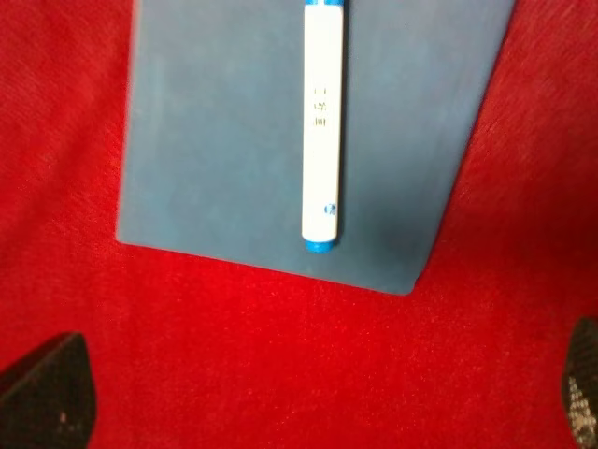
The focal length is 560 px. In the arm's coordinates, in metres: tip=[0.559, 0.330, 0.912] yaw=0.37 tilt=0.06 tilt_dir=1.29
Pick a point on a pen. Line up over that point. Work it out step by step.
Pen: at (323, 130)
Where the gripper would land: (297, 179)
Gap right in the image ≈ 0.011 m
Gap up in the image ≈ 0.025 m
Image right, in the arm's axes = (cos(yaw), sin(yaw)) = (cos(0.37), sin(0.37)) = (0.932, 0.362)
Image up, in the arm's axes = (-sin(yaw), cos(yaw)) = (-0.362, 0.932)
Move = gap right × image right + gap up × image up = 0.011 × (0.932, 0.362) + 0.025 × (-0.362, 0.932) = (0.001, 0.027) m
Target = tip + move = (0.559, 0.330) + (0.001, 0.027) = (0.560, 0.357) m
Length of the move = √(0.001² + 0.027²) = 0.027 m
Lined up before moving (within 0.02 m)? 0.027 ≥ 0.02, so no
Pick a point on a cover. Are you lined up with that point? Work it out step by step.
Cover: at (206, 139)
Where the gripper would land: (297, 179)
Gap right in the image ≈ -0.042 m
Gap up in the image ≈ 0.018 m
Image right, in the arm's axes = (cos(yaw), sin(yaw)) = (cos(0.37), sin(0.37)) = (0.932, 0.362)
Image up, in the arm's axes = (-sin(yaw), cos(yaw)) = (-0.362, 0.932)
Move = gap right × image right + gap up × image up = -0.042 × (0.932, 0.362) + 0.018 × (-0.362, 0.932) = (-0.046, 0.002) m
Target = tip + move = (0.559, 0.330) + (-0.046, 0.002) = (0.513, 0.332) m
Length of the move = √((-0.046)² + 0.002²) = 0.046 m
Lined up (within 0.02 m)? 0.046 ≥ 0.02, so no
